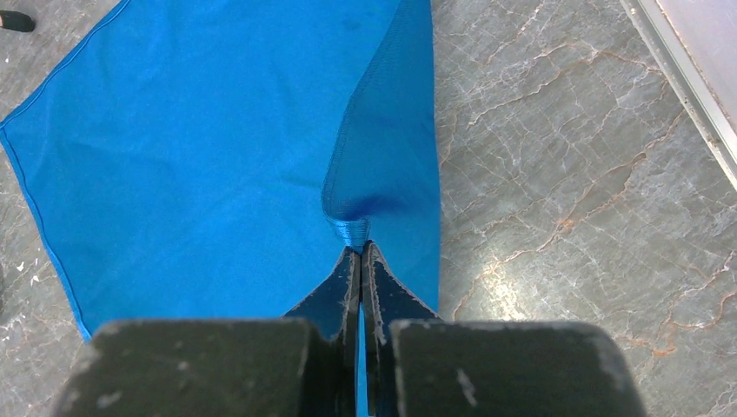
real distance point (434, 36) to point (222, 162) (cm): 21.1
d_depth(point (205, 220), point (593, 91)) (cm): 7.4
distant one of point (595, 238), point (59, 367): point (59, 367)
